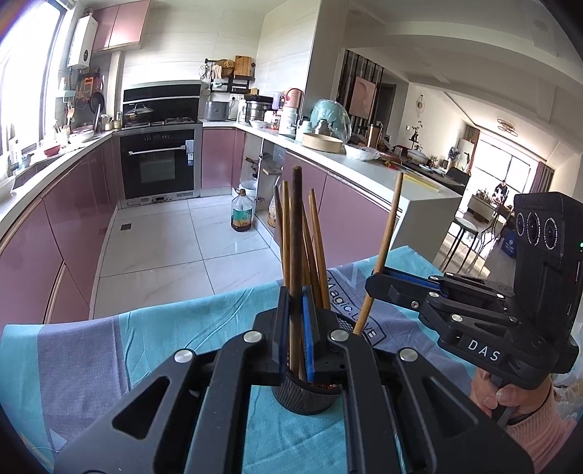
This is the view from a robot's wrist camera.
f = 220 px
camera-to-surface at (191,176) distance: 2.01 m.
camera-to-surface at (312,117) distance: 1.48 m.
camera-to-surface at (224,71) distance: 1.91 m.
camera-to-surface at (246,230) distance: 1.79 m.
camera-to-surface at (455,218) distance: 1.71 m.
